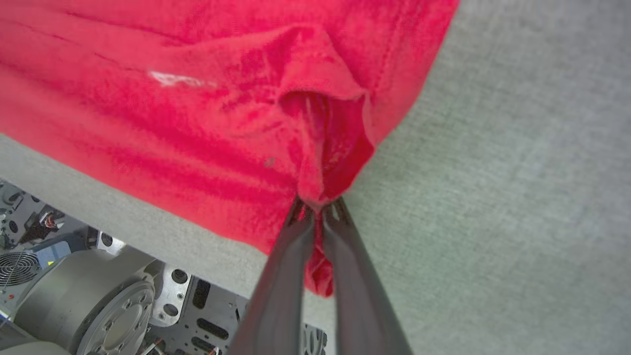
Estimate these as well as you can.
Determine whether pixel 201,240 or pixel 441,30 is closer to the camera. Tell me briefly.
That's pixel 441,30.
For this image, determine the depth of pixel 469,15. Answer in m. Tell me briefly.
It's roughly 0.077 metres from the lens.
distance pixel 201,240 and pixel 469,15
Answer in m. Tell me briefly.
Roughly 0.150 metres.
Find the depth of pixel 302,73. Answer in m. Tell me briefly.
It's about 0.082 metres away.
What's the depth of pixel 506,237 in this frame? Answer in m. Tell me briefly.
Approximately 0.095 metres.
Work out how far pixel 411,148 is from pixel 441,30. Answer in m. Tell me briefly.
Roughly 0.040 metres in a straight line.
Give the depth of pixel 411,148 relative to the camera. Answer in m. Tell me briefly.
About 0.091 metres.
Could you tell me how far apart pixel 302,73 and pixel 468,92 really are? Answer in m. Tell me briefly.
About 0.058 metres, straight-line.
